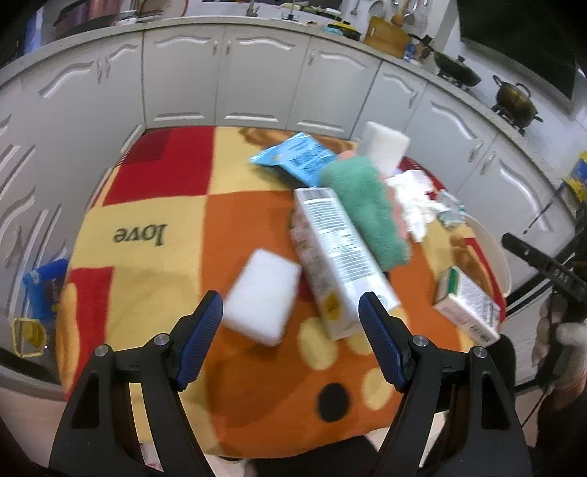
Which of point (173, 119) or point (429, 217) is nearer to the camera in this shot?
point (429, 217)

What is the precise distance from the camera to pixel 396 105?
963 millimetres

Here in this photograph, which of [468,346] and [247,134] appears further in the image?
[247,134]

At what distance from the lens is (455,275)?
200mm

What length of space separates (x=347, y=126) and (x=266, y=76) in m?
0.65

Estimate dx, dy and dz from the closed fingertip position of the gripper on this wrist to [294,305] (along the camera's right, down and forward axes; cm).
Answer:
(0.3, 1.7, 4.2)

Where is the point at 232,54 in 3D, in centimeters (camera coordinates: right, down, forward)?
(-30.8, -97.9, 86.1)

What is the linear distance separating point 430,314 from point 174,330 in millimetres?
227

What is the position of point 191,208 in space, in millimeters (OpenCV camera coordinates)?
(-99, -31, 210)

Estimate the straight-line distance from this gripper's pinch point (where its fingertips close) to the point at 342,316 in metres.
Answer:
0.04

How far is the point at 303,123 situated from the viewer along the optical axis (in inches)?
51.89

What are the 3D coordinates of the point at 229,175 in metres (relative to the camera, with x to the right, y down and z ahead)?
(-0.072, -0.076, 0.251)

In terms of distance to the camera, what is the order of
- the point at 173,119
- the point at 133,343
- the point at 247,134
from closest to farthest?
the point at 133,343 < the point at 247,134 < the point at 173,119

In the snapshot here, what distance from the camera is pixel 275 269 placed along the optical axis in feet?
0.50

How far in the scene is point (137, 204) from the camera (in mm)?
197

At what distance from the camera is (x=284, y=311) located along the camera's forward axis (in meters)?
0.14

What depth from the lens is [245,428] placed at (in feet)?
0.35

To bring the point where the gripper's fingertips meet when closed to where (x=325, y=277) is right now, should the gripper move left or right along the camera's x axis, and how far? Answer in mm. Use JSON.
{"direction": "right", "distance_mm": 24}

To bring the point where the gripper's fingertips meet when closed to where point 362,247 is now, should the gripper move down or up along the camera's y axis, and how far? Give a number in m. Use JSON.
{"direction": "up", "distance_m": 0.029}

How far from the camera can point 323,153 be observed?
253 mm

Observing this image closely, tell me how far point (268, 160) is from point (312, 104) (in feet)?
4.04

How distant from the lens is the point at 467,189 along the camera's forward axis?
25.42 inches

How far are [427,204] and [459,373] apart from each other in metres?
0.23

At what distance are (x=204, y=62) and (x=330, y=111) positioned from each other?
833mm

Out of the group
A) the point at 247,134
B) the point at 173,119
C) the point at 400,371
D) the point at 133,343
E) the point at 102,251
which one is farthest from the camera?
the point at 173,119

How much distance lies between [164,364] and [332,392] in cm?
12.4

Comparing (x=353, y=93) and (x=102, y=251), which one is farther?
(x=353, y=93)
